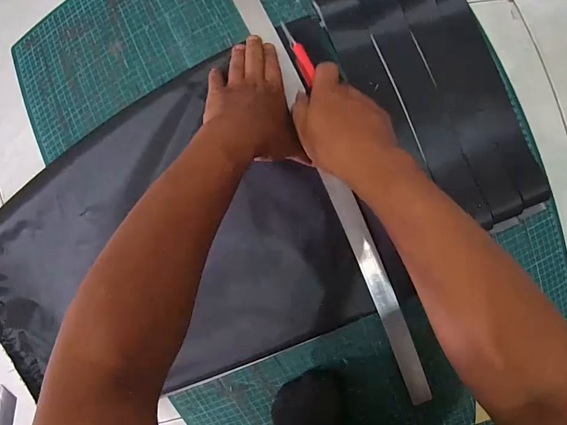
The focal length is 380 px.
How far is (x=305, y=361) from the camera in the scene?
44.5cm

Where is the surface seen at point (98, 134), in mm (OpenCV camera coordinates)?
(-235, -108, 433)

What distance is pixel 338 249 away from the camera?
42.7cm

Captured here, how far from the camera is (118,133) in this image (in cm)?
42.8

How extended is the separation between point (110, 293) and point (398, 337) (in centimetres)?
35.1

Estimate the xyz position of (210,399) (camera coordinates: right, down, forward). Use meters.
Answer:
(-0.103, 0.253, 0.461)

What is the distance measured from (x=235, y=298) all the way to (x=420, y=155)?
0.909 feet

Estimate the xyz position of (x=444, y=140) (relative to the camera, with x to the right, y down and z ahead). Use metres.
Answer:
(0.186, -0.090, 0.407)

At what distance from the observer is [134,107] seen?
430 mm

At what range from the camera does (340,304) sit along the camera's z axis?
433mm

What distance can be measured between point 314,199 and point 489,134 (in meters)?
0.23

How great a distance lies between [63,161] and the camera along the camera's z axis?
43.3cm

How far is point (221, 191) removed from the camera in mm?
278

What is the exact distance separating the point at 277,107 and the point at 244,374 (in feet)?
1.08

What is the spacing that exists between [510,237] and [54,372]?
1.621 feet

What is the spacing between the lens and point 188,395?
0.46 m

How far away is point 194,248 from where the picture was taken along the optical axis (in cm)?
25.3
